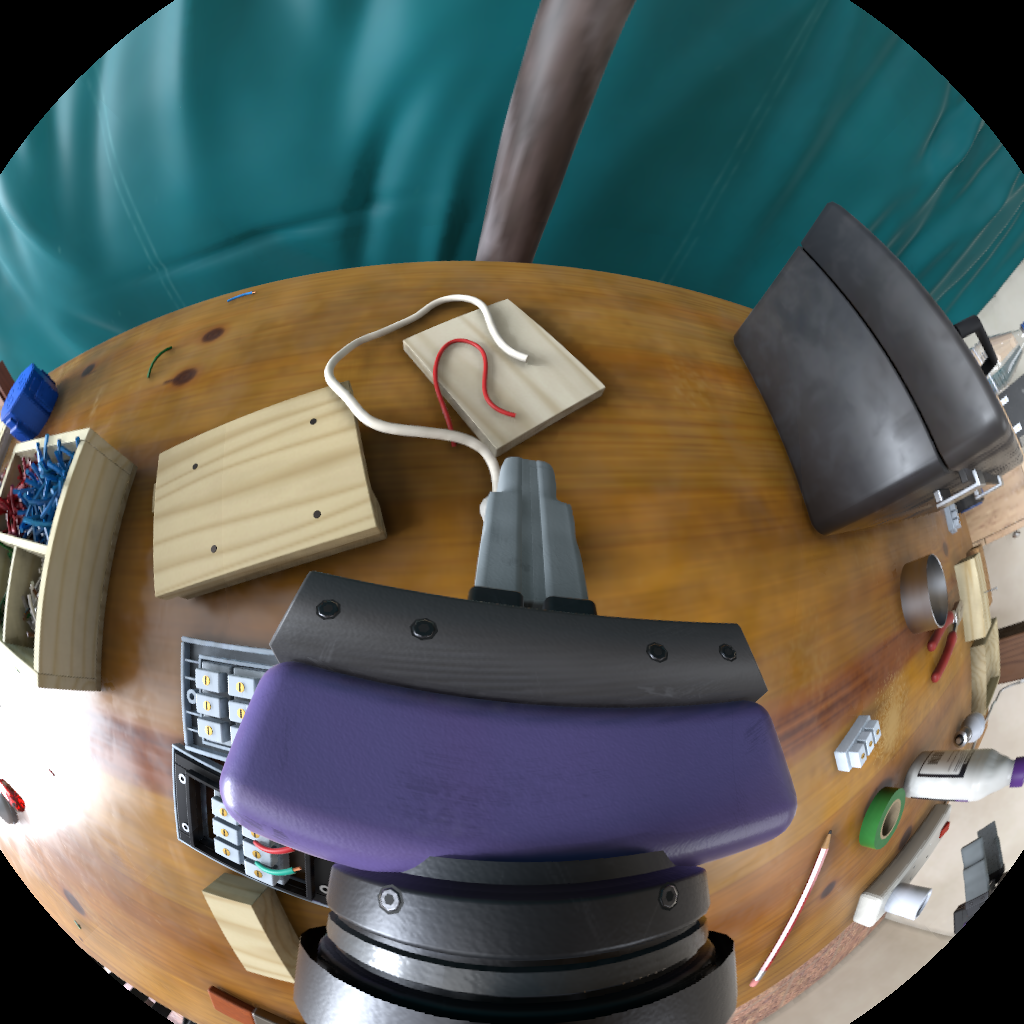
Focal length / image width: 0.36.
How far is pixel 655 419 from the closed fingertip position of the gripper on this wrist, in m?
0.133

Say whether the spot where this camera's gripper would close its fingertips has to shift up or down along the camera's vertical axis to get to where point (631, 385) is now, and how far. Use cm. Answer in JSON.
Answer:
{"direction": "up", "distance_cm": 7.9}

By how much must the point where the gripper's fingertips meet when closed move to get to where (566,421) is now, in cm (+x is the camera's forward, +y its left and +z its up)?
(6.7, -2.9, 4.6)

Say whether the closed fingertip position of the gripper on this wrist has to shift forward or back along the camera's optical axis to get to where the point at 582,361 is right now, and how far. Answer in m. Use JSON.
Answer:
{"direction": "forward", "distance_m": 0.089}

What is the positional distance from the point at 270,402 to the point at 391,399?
3.39 inches

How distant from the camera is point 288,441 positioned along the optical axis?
0.525 ft

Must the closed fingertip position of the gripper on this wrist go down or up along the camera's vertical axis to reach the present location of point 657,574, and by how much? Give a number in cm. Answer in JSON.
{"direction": "down", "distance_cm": 4.4}

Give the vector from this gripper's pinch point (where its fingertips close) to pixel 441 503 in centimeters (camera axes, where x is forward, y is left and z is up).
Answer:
(3.8, 4.1, -0.5)

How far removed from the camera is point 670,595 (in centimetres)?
18.8

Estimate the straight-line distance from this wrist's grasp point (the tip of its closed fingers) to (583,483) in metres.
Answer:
0.064

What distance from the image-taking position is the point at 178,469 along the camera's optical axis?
0.145 meters

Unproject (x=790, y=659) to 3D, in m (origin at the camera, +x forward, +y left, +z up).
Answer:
(0.182, -0.184, -0.097)

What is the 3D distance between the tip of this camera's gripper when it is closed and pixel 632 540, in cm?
8.0

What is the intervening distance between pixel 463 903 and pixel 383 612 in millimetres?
48

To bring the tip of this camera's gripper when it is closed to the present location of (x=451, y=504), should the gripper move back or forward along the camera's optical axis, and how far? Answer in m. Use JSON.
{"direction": "forward", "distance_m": 0.038}

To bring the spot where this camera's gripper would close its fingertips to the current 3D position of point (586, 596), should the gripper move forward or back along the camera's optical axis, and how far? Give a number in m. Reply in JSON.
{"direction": "back", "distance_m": 0.066}

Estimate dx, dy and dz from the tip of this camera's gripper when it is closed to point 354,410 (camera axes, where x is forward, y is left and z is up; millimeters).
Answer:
(9, 80, 39)

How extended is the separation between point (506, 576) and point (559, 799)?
5.5 centimetres

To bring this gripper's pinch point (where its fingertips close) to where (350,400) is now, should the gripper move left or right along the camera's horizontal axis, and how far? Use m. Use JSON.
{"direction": "left", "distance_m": 0.083}

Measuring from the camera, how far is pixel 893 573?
0.223 m
